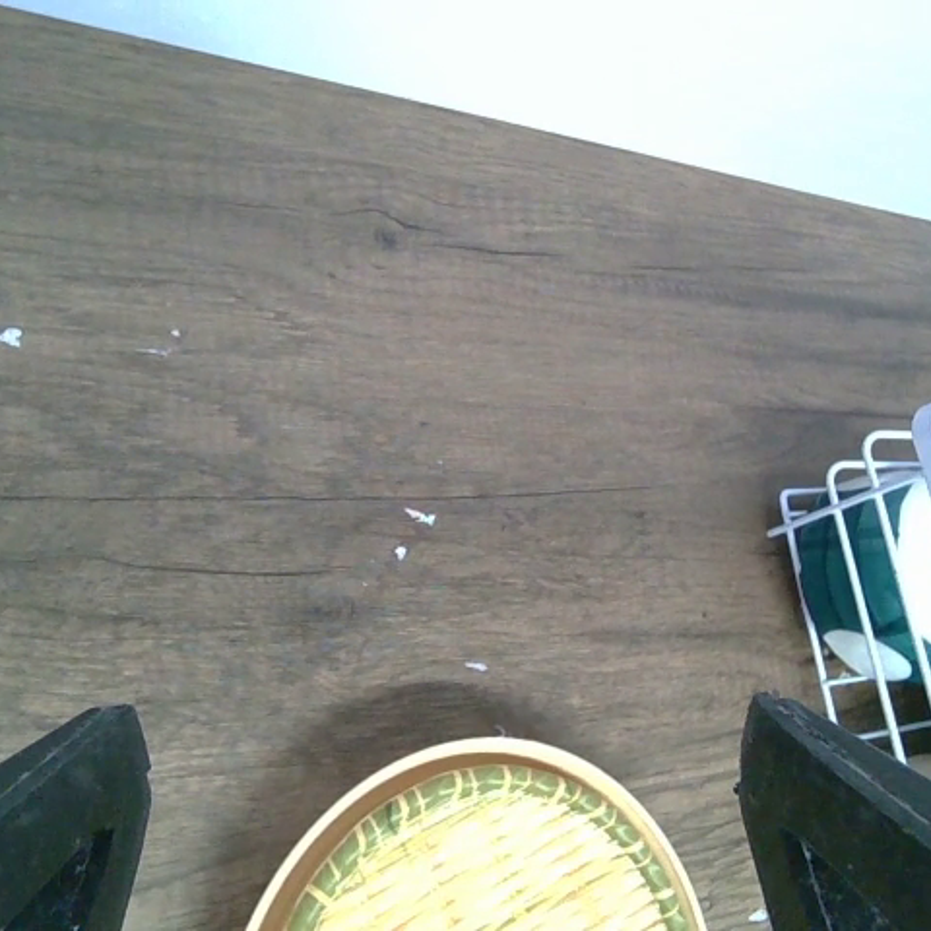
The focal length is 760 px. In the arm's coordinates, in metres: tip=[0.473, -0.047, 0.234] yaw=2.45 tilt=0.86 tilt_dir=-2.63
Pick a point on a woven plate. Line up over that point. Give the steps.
Woven plate: at (493, 833)
Where the gripper would land: (219, 752)
Gap right in the image ≈ 0.105 m
Gap up in the image ≈ -0.030 m
Image right, in the arm's axes = (cos(yaw), sin(yaw)) = (cos(2.45), sin(2.45)) = (-0.770, 0.638)
Image up, in the arm's axes = (-sin(yaw), cos(yaw)) = (-0.638, -0.770)
Move = gap right · image right + gap up · image up = 0.105 · (-0.770, 0.638) + (-0.030) · (-0.638, -0.770) = (-0.062, 0.090) m
Target = tip + move = (0.473, -0.047) + (-0.062, 0.090) = (0.411, 0.043) m
Length of the move = √((-0.062)² + 0.090²) = 0.109 m
Lined up to begin with (within 0.02 m)? 0.109 ≥ 0.02, so no
